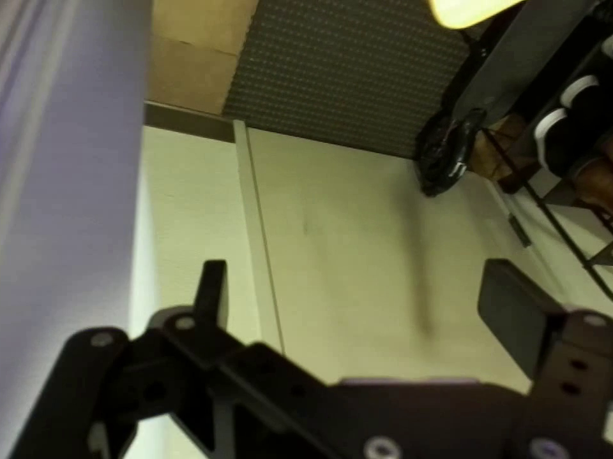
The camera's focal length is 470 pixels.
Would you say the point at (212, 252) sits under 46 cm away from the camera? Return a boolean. False
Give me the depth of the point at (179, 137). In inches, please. Approx. 47.0 in
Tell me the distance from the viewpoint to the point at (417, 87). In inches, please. Approx. 55.7 in
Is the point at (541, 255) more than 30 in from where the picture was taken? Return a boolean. True
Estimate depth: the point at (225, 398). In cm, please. Approx. 9.3 cm
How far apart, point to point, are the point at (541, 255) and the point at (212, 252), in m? Approx. 1.093 m
